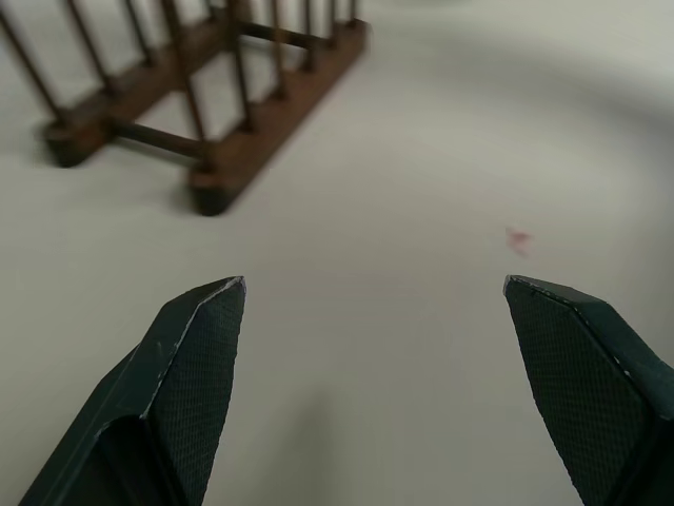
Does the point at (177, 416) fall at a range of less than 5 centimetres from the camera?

no

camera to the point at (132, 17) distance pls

about 25.4 centimetres

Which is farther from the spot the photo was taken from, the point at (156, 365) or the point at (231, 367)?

the point at (231, 367)

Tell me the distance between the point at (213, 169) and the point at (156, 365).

about 15.1 centimetres

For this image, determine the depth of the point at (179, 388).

about 6.5 centimetres

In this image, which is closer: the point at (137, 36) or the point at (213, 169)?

the point at (213, 169)

